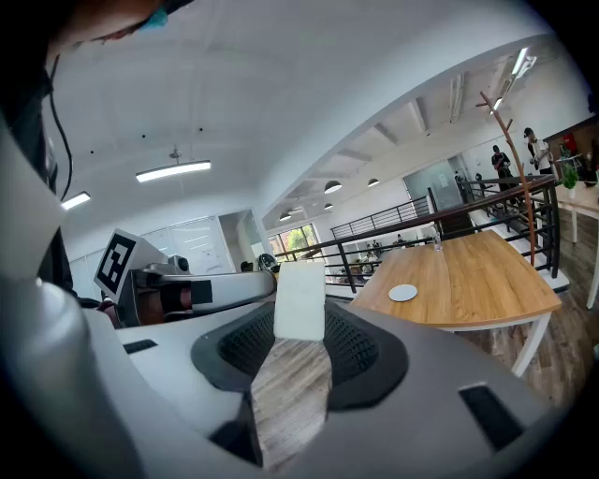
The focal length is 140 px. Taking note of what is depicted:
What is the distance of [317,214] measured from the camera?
760.7cm

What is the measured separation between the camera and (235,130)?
2.268m

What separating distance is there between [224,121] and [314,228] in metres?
6.513

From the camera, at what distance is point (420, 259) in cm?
86.9

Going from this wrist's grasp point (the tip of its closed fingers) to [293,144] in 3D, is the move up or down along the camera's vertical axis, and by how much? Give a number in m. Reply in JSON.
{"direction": "up", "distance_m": 1.579}

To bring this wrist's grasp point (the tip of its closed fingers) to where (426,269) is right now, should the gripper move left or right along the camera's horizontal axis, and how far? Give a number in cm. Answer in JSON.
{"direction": "right", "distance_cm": 80.9}

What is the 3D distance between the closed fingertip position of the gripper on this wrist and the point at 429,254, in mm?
1253

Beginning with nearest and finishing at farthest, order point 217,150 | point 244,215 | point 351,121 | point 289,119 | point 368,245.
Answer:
1. point 351,121
2. point 289,119
3. point 217,150
4. point 244,215
5. point 368,245

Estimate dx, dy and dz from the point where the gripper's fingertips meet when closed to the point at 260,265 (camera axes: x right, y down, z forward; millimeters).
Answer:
(-751, 501, 2498)

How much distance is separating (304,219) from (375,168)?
4285mm

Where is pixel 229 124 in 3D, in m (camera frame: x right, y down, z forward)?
(-1.334, -2.099, 2.102)

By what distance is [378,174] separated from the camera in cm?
595.7

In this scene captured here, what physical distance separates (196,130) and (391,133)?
6.048m

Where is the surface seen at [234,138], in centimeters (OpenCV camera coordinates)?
(-139.3, -205.1, 248.7)

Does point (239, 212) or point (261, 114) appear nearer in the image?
point (261, 114)

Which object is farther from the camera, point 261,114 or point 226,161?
point 226,161

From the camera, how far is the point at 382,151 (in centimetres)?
520.4

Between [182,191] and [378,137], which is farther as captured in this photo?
[378,137]

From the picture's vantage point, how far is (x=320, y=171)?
18.240 feet

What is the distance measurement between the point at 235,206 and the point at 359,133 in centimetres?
297.6

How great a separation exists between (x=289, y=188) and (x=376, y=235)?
1721 millimetres

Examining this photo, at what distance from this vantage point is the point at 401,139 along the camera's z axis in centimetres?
450.5

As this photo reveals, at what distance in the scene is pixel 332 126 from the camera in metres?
1.491

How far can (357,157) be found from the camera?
16.774 ft

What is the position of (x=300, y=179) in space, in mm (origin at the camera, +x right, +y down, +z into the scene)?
(5, -963, 2295)

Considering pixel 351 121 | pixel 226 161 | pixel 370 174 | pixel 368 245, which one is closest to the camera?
pixel 351 121

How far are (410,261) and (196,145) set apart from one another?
3760mm
